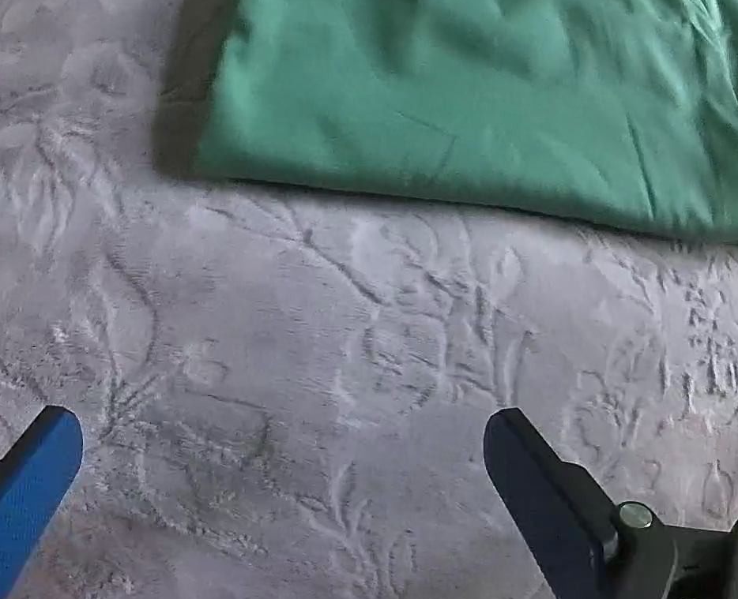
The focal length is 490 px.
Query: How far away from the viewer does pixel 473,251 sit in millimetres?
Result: 212 mm
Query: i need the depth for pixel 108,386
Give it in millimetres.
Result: 177 mm
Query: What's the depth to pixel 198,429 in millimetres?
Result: 180 mm
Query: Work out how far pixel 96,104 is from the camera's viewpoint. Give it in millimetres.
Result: 195 mm
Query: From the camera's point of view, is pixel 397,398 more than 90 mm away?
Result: yes
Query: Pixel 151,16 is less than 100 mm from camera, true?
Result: no
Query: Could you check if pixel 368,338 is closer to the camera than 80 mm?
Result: no
